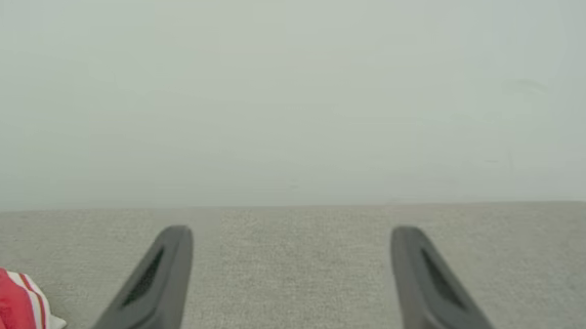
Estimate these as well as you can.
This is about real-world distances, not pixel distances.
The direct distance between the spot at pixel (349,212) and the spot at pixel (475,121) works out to 9 inches.
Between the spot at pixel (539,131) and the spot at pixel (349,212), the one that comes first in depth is the spot at pixel (349,212).
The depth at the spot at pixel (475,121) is 24 inches.
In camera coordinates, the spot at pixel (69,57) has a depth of 23 inches.
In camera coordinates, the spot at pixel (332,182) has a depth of 26 inches.
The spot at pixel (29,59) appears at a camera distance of 23 inches.
